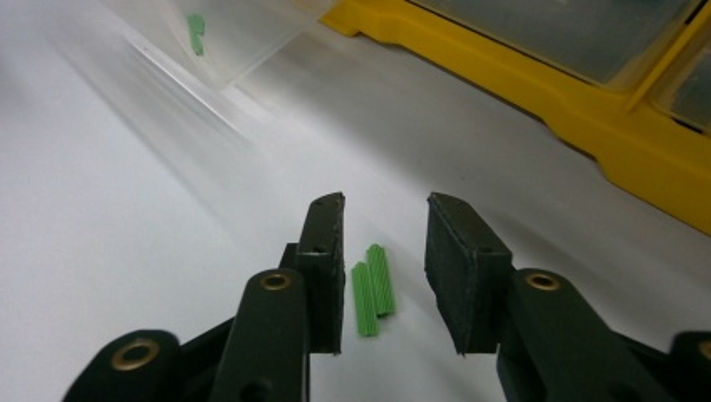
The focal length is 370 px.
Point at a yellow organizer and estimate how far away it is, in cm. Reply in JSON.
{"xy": [612, 103], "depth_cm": 12.7}
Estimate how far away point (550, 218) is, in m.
0.134
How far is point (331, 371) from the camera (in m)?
0.117
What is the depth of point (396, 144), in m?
0.158
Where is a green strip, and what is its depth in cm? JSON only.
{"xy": [378, 272], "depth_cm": 12.8}
